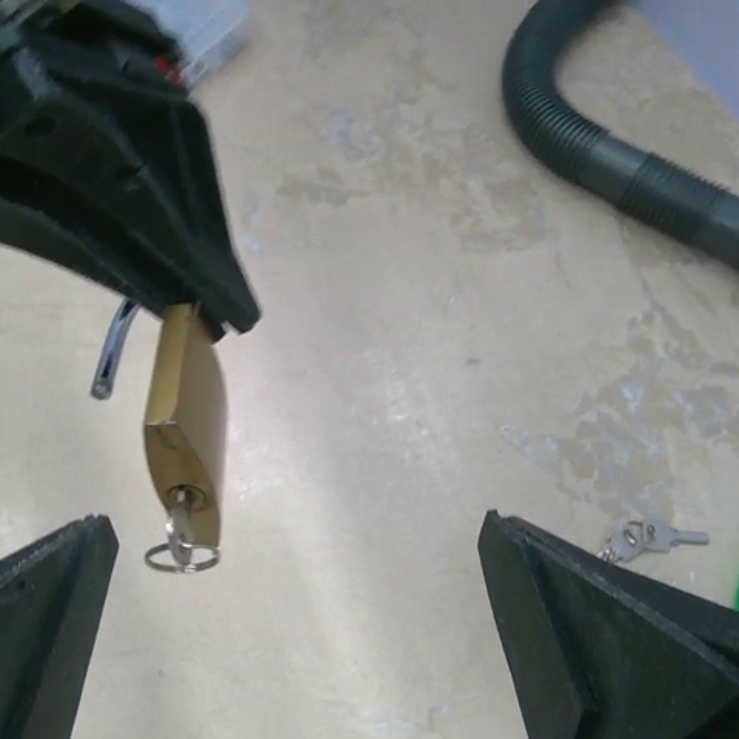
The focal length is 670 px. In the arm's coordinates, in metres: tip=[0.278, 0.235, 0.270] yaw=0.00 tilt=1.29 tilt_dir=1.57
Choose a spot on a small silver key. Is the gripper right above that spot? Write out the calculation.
Small silver key: at (662, 538)
Where the gripper would land: (296, 692)
Error right in the image ≈ 0.222 m
Error up in the image ≈ 0.082 m
Image right, in the arm's axes = (cos(yaw), sin(yaw)) = (cos(0.00), sin(0.00)) = (1.000, 0.000)
Image up, in the arm's axes = (-sin(yaw), cos(yaw)) = (0.000, 1.000)
Move = error right * image right + error up * image up = 0.222 * (1.000, 0.000) + 0.082 * (0.000, 1.000) = (0.222, 0.082) m
Target = tip + move = (0.278, 0.235) + (0.222, 0.082) = (0.500, 0.317) m
Length of the move = sqrt(0.222^2 + 0.082^2) = 0.237 m
Lined up (within 0.02 m)? 0.237 >= 0.02, so no
